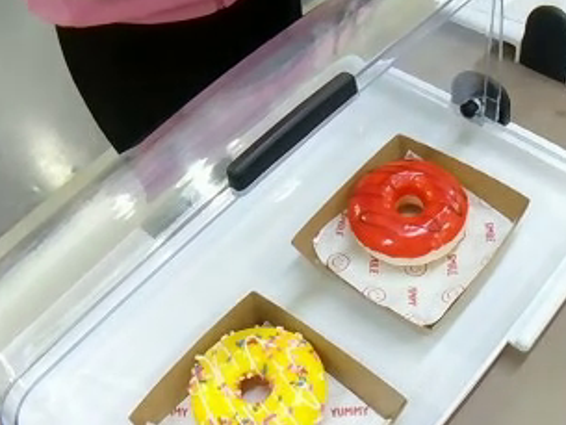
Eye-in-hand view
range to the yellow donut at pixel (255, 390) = 443 millimeters
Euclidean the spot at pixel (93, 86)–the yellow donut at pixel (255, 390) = 604 millimeters
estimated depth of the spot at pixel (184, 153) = 369 millimeters
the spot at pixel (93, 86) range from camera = 908 millimeters
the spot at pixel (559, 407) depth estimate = 426 millimeters
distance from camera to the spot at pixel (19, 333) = 318 millimeters
